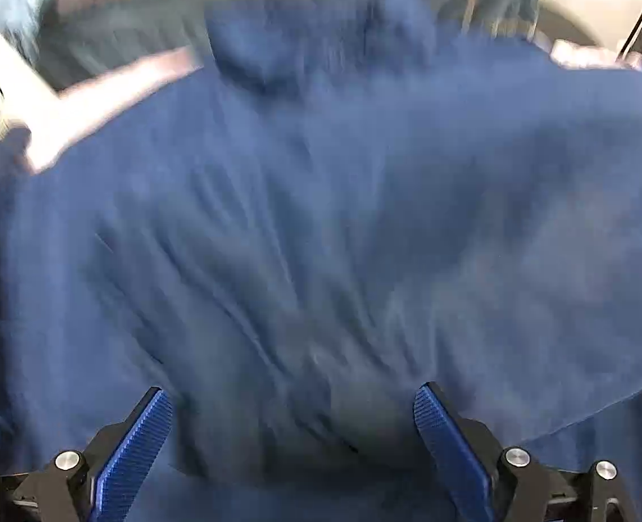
Q: Compute the depth of the surface at (245,140) in camera coordinates. Say it as you would aloud.
A: Eighteen centimetres.
Q: Range to the surface at (119,396)? Say it as you would aloud.
A: Fourteen centimetres.
Q: Of the surface at (406,134) and the surface at (385,520), is the latter farther from the camera? Answer yes or no.
A: No.
